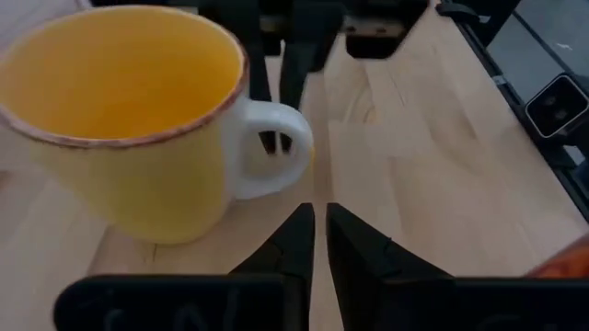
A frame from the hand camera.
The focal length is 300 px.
Input: If I drag the mug at 83,91 straight away from the white handle at 269,116, which way does it move in the image, left or right?
Output: left
Input: To crop away whatever lies beyond the white handle at 269,116, on the side opposite the mug at 83,91, which edge of the image would you trim, left or right?
Output: right
